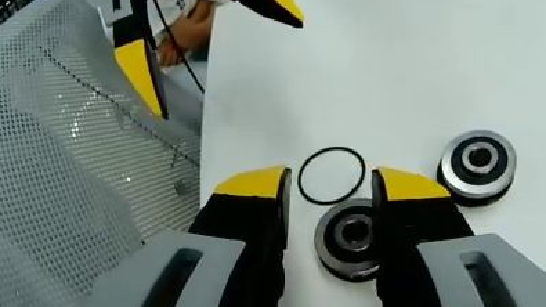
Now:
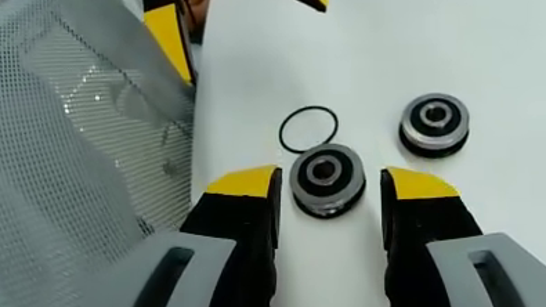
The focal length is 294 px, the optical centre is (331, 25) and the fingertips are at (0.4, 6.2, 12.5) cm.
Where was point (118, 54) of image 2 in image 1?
[109, 86]
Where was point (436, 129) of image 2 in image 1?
[481, 175]
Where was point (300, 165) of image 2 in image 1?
[327, 224]
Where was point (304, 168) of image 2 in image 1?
[332, 228]
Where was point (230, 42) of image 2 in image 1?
[230, 63]
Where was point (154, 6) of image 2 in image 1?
[123, 42]
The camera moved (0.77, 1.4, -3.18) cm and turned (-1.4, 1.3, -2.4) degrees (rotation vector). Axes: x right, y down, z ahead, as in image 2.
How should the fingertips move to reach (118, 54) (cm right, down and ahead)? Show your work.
Same point in image 1: (109, 86)
Lens distortion: too large to triangulate
Depth ≈ 21.7 cm
Right of the camera ≈ -19.5 cm
Down from the camera ≈ 2.6 cm
From the fingertips = (right, down, depth) - fingertips = (-19.5, 2.6, 21.7) - (0.4, 6.2, 12.5) = (-19.9, -3.6, 9.2) cm
If I closed now, would that point be between the fingertips? no
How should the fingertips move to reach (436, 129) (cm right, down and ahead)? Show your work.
Same point in image 1: (481, 175)
Lens distortion: too large to triangulate
Depth ≈ 15.3 cm
Right of the camera ≈ 6.0 cm
Down from the camera ≈ 5.9 cm
From the fingertips = (right, down, depth) - fingertips = (6.0, 5.9, 15.3) - (0.4, 6.2, 12.5) = (5.6, -0.3, 2.8) cm
If I closed now, would that point be between the fingertips? no
